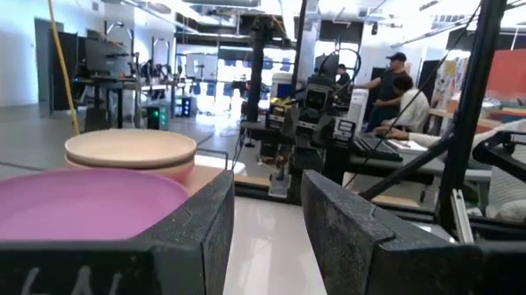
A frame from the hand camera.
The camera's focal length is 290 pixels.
<question>I need the approach-axis distance from the fingertips to the purple plate at pixel (64, 205). I need it in inches. Round it.</question>
<answer>Around 7 inches.</answer>
<question>How big a vertical shift, in the gripper frame, aims the gripper at the purple plate at pixel (64, 205)? I need it in inches. Round it.</question>
<answer>Down by 5 inches.</answer>
<question>What's the along-axis gap between the gripper tips and the beige plate at pixel (130, 147)? I need it in inches. Round it.</question>
<answer>Around 14 inches.</answer>
<question>Compute the lateral displacement of the purple plate at pixel (64, 205) from the center of the fingertips. I need it in inches. Round it.</question>
<answer>Left by 8 inches.</answer>
<question>What's the lateral misalignment of the beige plate at pixel (130, 147) relative to the jaws? I need it in inches. Round it.</question>
<answer>Left by 8 inches.</answer>
